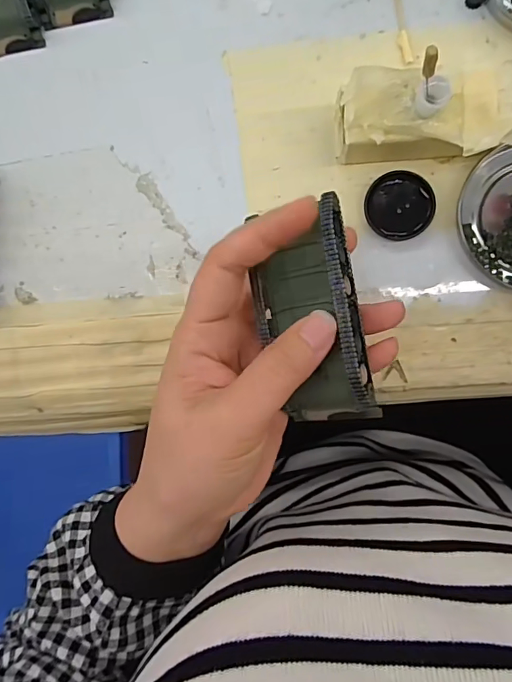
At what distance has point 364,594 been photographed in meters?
0.20

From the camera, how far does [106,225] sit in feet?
0.88

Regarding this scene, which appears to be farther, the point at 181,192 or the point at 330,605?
the point at 181,192

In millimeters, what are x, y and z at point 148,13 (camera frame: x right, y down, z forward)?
(-63, -192, 259)

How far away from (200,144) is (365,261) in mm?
115

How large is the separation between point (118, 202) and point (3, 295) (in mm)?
90

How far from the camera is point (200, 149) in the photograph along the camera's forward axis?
26.0 centimetres

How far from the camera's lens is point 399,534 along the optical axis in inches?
8.92

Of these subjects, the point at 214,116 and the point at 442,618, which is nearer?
the point at 442,618

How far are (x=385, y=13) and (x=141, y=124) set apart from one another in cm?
14.9

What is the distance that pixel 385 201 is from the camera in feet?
0.82

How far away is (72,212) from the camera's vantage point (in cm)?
27.1

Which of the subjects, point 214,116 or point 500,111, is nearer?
point 500,111

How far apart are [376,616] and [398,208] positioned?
0.616 ft

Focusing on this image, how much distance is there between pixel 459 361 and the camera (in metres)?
0.25

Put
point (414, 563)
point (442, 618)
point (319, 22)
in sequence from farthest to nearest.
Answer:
point (319, 22)
point (414, 563)
point (442, 618)

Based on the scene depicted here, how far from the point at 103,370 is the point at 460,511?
0.676 feet

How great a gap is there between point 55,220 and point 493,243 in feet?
0.81

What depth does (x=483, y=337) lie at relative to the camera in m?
0.25

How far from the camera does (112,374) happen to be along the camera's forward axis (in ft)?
0.87

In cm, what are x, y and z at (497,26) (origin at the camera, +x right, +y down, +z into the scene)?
(12.9, -16.8, 23.8)

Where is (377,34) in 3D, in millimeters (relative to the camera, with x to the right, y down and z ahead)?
(67, -169, 245)

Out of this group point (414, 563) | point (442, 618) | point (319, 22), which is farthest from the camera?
point (319, 22)
